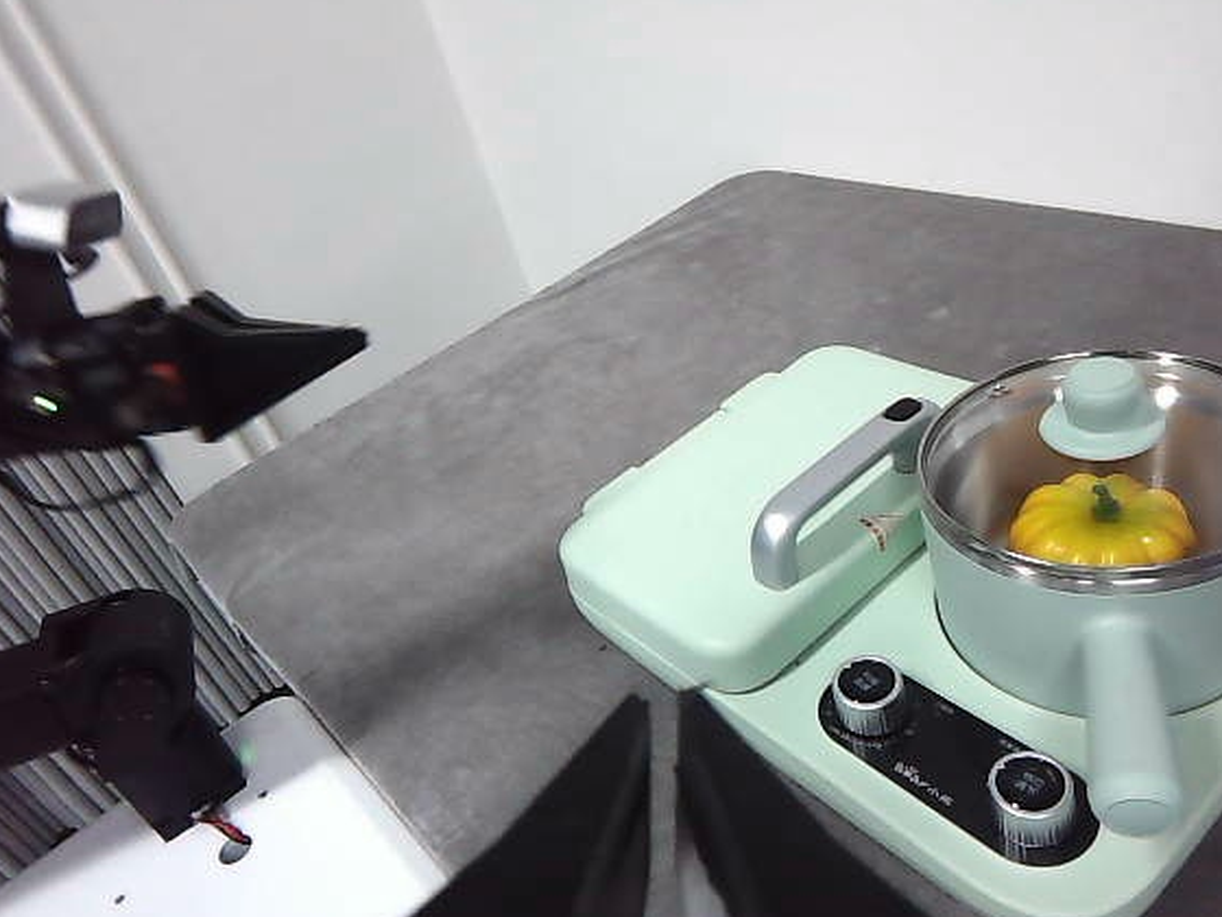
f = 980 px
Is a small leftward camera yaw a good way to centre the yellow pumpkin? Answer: No.
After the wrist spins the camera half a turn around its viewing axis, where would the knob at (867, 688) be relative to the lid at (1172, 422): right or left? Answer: Right.
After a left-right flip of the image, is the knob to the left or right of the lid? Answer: Right.
